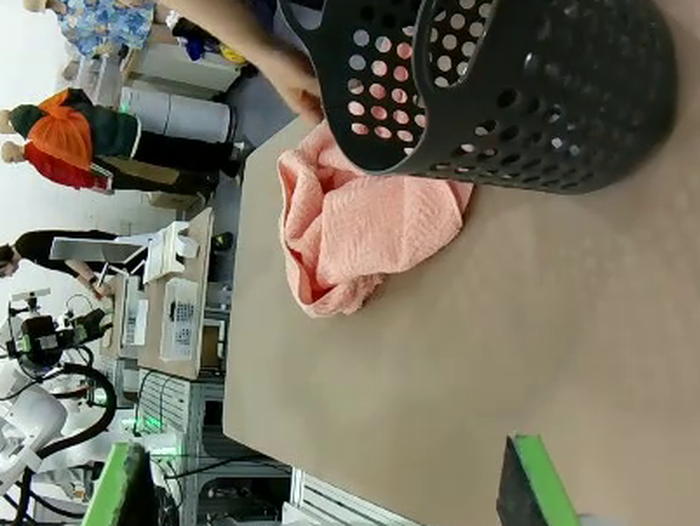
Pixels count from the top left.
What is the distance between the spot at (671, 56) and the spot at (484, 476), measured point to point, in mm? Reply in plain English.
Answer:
The distance from the spot at (671, 56) to the spot at (484, 476) is 402 millimeters.
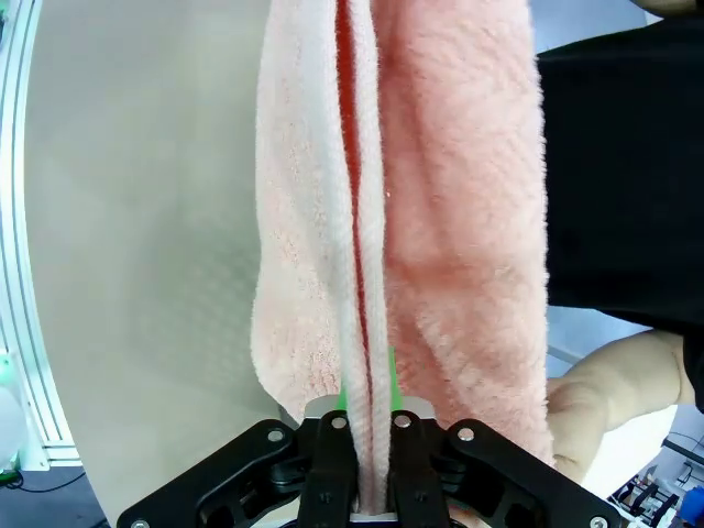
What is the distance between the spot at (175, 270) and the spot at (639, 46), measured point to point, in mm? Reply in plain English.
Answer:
The distance from the spot at (175, 270) to the spot at (639, 46) is 606 millimeters.
